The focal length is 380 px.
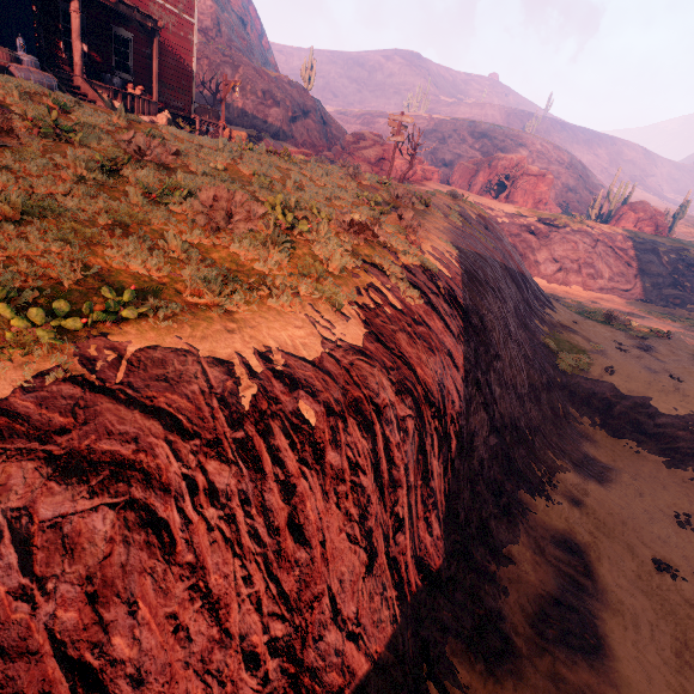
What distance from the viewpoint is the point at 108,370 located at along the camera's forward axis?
12.3ft

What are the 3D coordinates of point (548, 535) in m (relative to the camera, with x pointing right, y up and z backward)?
(4.67, -4.35, -9.06)

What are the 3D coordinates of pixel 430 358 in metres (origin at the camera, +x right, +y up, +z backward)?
(1.58, -0.21, -7.31)

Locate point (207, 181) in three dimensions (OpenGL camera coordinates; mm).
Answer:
(-3250, 3869, -8777)

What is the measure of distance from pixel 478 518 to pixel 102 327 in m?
7.89

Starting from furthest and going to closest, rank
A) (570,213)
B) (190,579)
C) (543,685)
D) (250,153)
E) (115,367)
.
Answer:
(570,213) → (250,153) → (543,685) → (115,367) → (190,579)

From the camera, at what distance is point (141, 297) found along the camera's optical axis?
4759 mm

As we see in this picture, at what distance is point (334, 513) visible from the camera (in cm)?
471

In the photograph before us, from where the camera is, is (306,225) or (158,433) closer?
(158,433)

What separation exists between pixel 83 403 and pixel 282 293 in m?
3.30

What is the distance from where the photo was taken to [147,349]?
4120 millimetres

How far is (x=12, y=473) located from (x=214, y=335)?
7.56 ft

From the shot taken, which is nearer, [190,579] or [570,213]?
[190,579]

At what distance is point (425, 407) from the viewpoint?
6722 millimetres

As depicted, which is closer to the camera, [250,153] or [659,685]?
[659,685]

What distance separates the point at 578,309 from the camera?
24400mm

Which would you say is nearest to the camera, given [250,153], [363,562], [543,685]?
[363,562]

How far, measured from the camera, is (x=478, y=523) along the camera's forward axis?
8233mm

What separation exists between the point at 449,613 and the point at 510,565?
7.53ft

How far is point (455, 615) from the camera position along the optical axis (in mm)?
6466

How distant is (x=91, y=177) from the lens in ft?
21.9

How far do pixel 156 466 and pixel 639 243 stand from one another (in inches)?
1729

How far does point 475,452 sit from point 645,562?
15.6 ft
